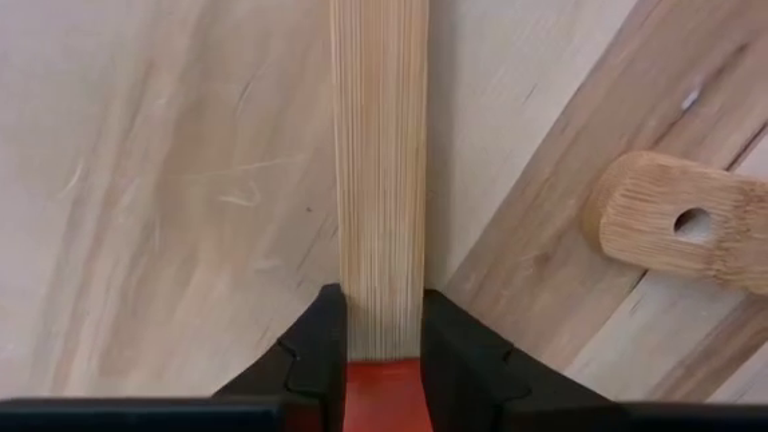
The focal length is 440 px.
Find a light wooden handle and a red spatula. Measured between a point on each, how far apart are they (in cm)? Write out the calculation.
Light wooden handle: at (380, 171), depth ≈ 8.0 cm
Red spatula: at (380, 412), depth ≈ 9.8 cm
Gap in the image plane ≈ 5.2 cm
Depth gap = 9.8 - 8.0 = 1.8 cm
Straight-line distance = sqrt(gap in the image plane^2 + depth gap^2) = sqrt(5.2^2 + 1.8^2) = 5.5 cm
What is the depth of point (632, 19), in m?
0.071
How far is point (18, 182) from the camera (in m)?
0.079
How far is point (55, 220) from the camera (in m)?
0.082
